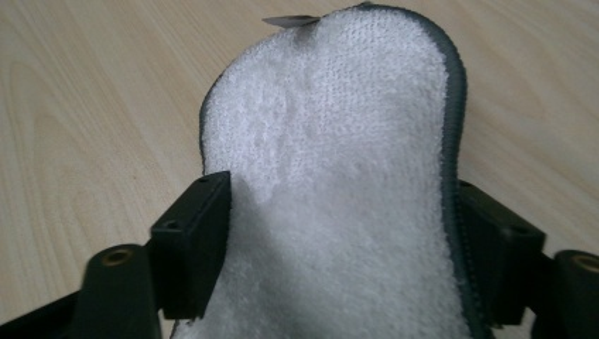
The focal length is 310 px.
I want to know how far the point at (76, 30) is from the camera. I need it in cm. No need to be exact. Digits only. 17
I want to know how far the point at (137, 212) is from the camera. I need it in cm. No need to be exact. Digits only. 12
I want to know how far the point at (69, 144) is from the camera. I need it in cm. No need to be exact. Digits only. 14
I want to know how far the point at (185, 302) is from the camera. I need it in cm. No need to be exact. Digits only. 7
